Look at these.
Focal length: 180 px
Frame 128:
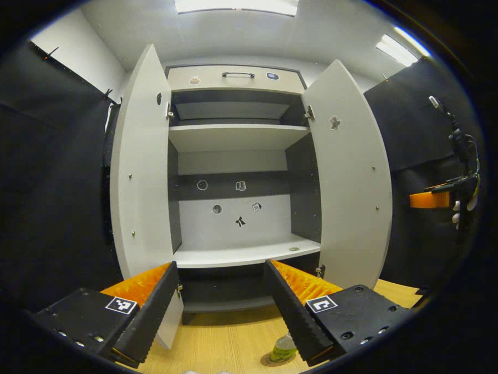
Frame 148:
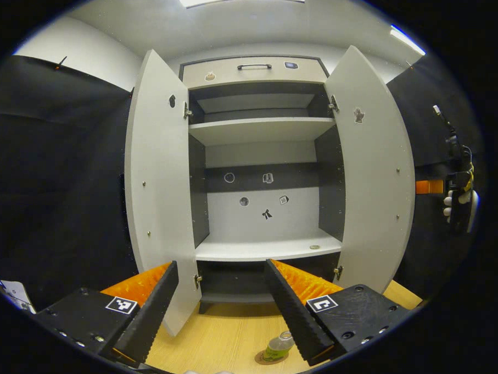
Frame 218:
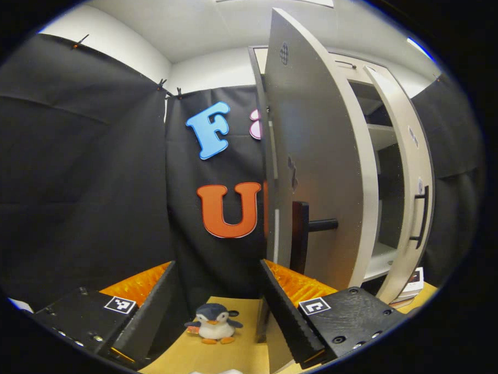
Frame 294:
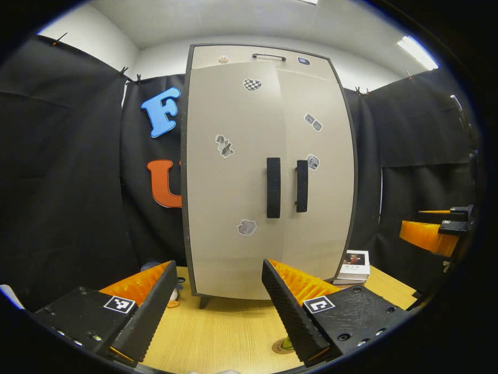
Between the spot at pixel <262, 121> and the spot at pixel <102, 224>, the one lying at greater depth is the spot at pixel <102, 224>.
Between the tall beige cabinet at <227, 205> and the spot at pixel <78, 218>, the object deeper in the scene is the spot at pixel <78, 218>.
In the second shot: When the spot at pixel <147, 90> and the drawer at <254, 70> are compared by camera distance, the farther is the drawer at <254, 70>.
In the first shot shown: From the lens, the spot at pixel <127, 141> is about 20.1 centimetres away.
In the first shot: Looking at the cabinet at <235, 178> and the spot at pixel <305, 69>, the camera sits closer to the cabinet at <235, 178>.
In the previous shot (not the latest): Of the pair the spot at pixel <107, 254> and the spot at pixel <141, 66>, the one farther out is the spot at pixel <141, 66>.
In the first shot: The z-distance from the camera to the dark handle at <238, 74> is 49.4 centimetres.
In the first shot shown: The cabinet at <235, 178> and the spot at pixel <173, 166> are 26.0 centimetres apart.
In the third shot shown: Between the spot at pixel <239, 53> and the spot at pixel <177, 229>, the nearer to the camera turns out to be the spot at pixel <177, 229>.
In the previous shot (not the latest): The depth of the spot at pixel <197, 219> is 87.2 centimetres.
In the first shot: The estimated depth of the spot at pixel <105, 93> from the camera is 69.6 centimetres.
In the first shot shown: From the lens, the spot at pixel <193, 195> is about 65.2 centimetres away.
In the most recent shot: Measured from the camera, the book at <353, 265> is 60.8 centimetres away.
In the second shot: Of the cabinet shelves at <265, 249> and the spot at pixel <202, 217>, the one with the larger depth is the spot at pixel <202, 217>.
